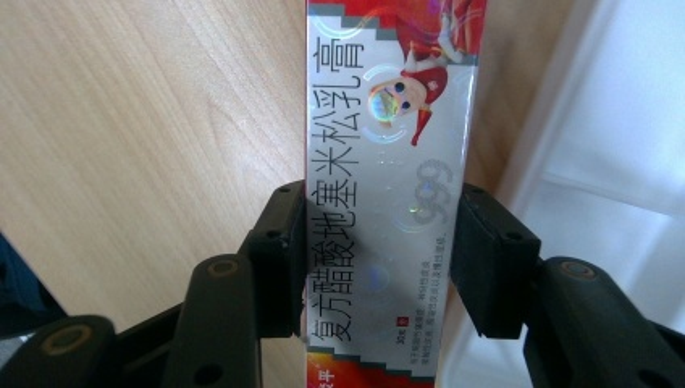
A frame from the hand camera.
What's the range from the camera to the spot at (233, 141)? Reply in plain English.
The spot at (233, 141) appears at a camera distance of 15.4 centimeters.

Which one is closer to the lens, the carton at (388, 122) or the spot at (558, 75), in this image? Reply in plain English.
The carton at (388, 122) and the spot at (558, 75) differ in depth, and the closer of them is the carton at (388, 122).

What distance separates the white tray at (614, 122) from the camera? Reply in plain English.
The scene depth at the white tray at (614, 122) is 14.5 centimeters.

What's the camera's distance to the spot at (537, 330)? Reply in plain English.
The scene depth at the spot at (537, 330) is 7.0 centimeters.

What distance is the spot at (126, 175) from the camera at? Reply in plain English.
The spot at (126, 175) is at a depth of 15.9 centimeters.

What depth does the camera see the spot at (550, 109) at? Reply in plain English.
The spot at (550, 109) appears at a camera distance of 14.5 centimeters.

